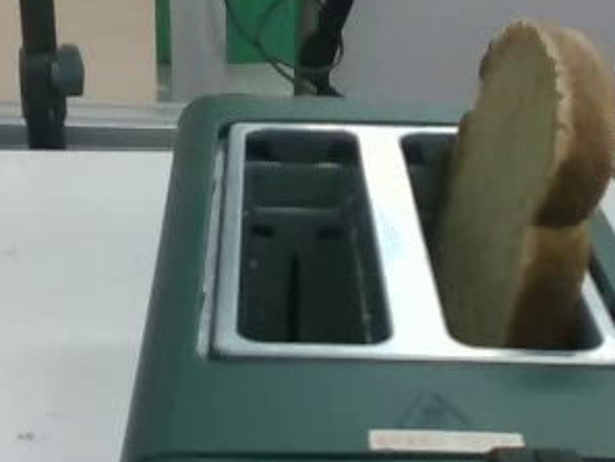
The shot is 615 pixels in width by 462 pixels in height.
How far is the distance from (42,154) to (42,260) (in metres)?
0.143

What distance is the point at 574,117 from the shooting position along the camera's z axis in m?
0.296

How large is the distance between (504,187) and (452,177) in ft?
0.183

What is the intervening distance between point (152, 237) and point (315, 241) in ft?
0.961

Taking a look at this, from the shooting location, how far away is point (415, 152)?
15.60 inches

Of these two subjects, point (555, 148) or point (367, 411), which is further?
point (555, 148)

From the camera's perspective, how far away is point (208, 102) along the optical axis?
417mm

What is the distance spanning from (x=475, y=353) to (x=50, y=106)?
598 millimetres

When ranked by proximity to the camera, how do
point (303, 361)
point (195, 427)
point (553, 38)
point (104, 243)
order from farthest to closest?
point (104, 243), point (553, 38), point (303, 361), point (195, 427)

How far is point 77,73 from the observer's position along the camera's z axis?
0.811 meters

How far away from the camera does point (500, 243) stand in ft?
1.066

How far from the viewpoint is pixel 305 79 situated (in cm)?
114.0

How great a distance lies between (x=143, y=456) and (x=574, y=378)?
3.69 inches

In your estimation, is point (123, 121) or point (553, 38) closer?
point (553, 38)

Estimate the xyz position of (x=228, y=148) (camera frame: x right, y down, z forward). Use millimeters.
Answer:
(-24, -25, 383)

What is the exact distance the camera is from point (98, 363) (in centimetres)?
56.7

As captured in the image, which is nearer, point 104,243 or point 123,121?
point 104,243

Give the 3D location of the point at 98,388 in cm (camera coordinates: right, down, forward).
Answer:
(-9.2, 6.9, 55.0)

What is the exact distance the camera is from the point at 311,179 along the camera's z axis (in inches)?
15.75

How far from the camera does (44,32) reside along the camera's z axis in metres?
0.815

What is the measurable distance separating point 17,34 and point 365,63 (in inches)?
12.95

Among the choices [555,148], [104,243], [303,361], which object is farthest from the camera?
[104,243]

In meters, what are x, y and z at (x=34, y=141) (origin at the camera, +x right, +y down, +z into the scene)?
(-0.181, -0.059, 0.840)
